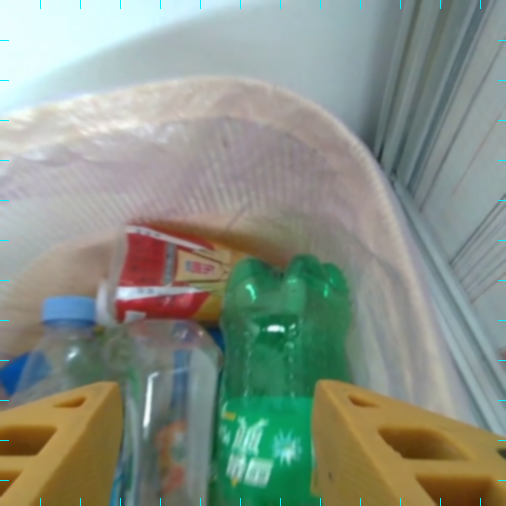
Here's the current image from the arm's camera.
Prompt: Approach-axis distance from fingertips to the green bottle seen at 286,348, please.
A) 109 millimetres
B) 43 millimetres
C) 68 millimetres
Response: C) 68 millimetres

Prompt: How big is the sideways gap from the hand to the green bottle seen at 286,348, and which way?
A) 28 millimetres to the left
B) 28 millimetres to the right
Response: B) 28 millimetres to the right

